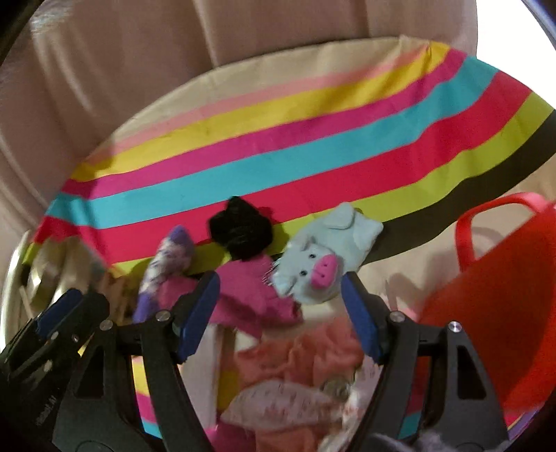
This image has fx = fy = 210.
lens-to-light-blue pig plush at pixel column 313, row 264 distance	19.8 centimeters
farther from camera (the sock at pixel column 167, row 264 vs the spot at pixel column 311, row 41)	the spot at pixel column 311, row 41
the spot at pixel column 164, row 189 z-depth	33.9 centimeters
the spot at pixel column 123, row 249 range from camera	30.5 centimeters
